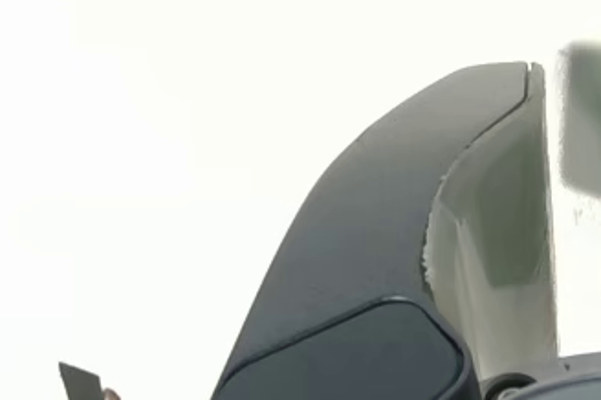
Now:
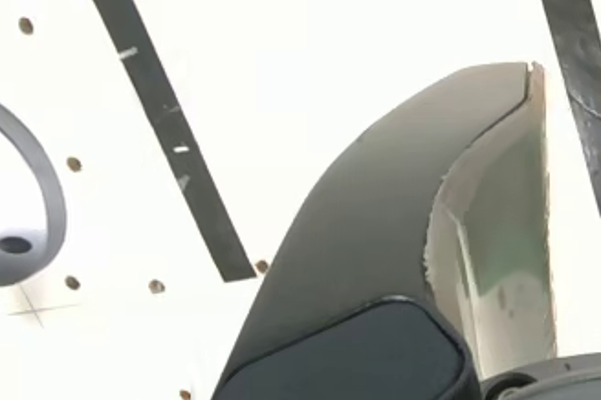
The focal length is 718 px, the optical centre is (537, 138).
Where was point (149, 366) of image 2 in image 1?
out of view
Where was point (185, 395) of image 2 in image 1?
out of view
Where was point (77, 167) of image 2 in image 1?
out of view
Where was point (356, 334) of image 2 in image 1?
on the gripper
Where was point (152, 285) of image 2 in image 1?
out of view
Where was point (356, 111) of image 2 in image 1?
out of view
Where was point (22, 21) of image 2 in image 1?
out of view
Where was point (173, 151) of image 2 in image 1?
out of view
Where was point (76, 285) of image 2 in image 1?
out of view
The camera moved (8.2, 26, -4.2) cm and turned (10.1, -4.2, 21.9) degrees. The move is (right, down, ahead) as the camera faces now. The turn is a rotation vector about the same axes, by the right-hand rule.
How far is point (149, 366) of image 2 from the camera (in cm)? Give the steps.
Match in image 1: out of view, so can't triangulate
Estimated depth ~ 37.6 cm
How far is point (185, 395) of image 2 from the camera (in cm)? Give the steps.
Match in image 1: out of view, so can't triangulate
Estimated depth ~ 37.8 cm
